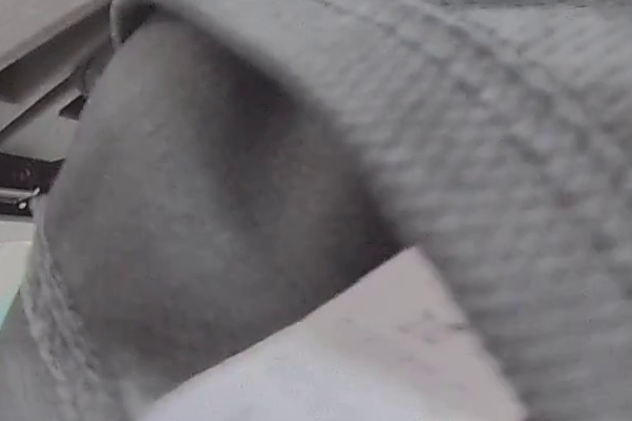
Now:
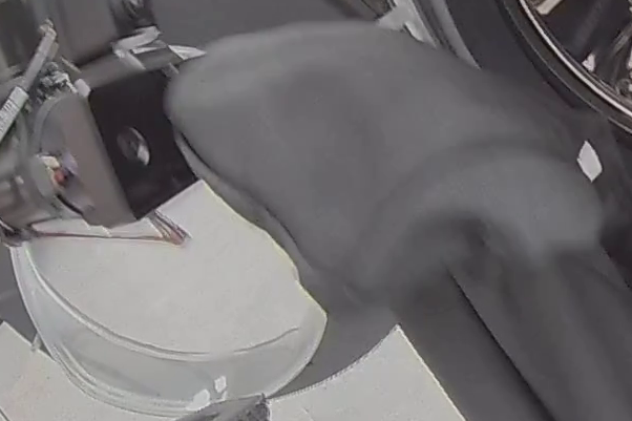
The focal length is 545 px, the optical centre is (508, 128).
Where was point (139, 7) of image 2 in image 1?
moved
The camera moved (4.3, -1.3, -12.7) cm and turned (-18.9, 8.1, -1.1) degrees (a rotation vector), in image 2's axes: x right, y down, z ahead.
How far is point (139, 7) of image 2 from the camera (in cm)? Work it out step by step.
Match in image 1: it moved, so can't triangulate
Estimated depth ≈ 18.8 cm
